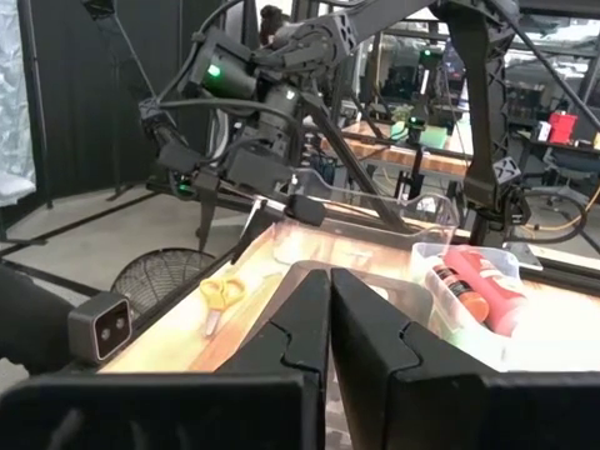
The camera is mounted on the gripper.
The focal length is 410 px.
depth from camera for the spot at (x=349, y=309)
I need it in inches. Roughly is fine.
Approx. 3 inches
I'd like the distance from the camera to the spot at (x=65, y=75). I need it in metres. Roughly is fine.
Approx. 2.60 metres
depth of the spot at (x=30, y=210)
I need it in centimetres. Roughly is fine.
Approx. 253 centimetres
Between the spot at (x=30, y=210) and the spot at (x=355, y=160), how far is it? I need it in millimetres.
Approx. 2573 millimetres
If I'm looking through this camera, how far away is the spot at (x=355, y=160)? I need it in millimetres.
Approx. 674 millimetres
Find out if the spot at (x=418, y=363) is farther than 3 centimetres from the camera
Yes
